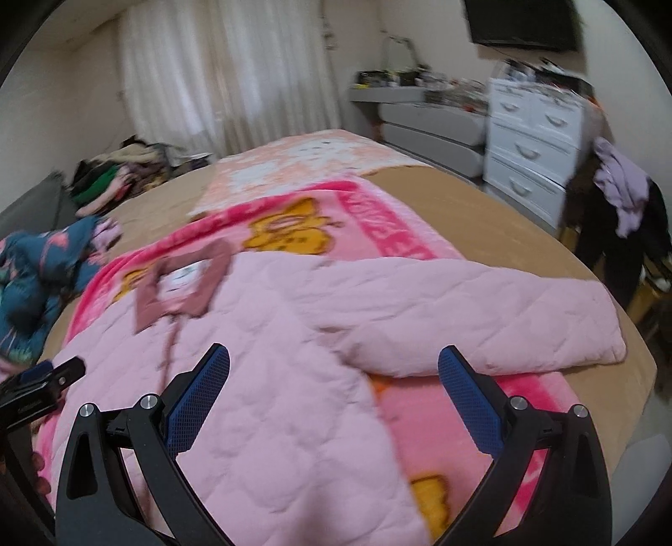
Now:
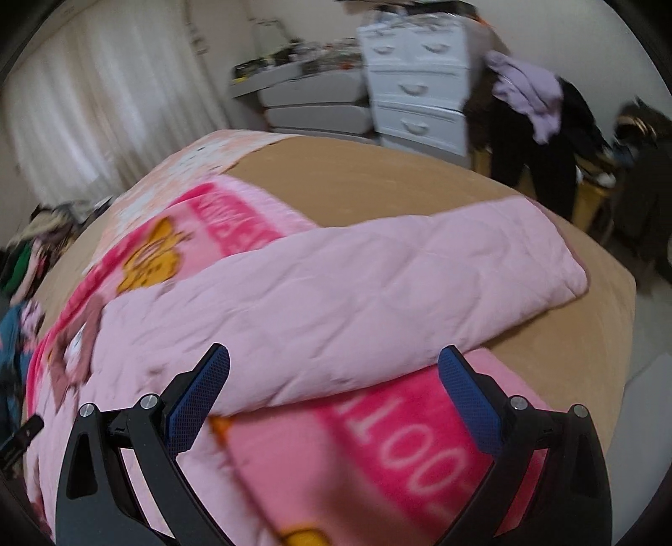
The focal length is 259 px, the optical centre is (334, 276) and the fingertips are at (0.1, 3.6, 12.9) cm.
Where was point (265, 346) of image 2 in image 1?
[446, 331]
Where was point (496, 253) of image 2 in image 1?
[579, 316]
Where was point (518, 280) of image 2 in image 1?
[587, 337]
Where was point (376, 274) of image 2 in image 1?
[513, 306]
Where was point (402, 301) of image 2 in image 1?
[526, 328]
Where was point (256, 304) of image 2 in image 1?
[434, 302]
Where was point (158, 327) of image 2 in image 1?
[330, 293]
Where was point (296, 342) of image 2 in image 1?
[467, 334]
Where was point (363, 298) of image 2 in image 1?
[506, 319]
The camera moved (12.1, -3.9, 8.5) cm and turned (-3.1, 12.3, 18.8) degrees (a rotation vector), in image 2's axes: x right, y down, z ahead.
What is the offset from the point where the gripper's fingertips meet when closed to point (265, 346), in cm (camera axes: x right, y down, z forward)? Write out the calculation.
Match in image 1: (446, 331)
Lens distortion: too large to triangulate
Depth by eye ≈ 17.8 cm
Right of the camera ≈ -5.0 cm
Down from the camera ≈ 5.1 cm
From the fingertips = (right, down, depth) − fingertips = (-5.0, 5.1, 17.8) − (0.1, 3.6, 12.9) = (-5.1, 1.5, 4.9) cm
Between the fingers? no
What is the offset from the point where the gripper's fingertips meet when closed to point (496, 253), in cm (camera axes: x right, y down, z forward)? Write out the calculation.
Match in image 1: (579, 316)
Lens distortion: too large to triangulate
Depth by eye ≈ 20.2 cm
Right of the camera ≈ 14.8 cm
Down from the camera ≈ -2.0 cm
From the fingertips = (right, down, depth) − fingertips = (14.8, -2.0, 20.2) − (0.1, 3.6, 12.9) = (14.7, -5.6, 7.3) cm
Between the fingers? no
